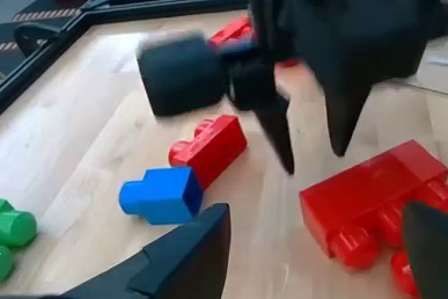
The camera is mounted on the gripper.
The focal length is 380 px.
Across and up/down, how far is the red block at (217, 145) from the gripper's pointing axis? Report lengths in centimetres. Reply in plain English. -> In the gripper's own frame, pointing the fingers straight at the red block at (217, 145) calls for a shift of 6.4 centimetres left and 4.0 centimetres down.
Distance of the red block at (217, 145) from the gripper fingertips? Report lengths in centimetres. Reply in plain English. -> It's 21.6 centimetres.
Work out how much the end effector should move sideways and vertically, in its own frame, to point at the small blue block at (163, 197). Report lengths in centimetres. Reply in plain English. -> Move the gripper 9.5 centimetres left and 6.2 centimetres down.
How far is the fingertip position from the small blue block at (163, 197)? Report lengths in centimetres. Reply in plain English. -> Looks like 18.7 centimetres.
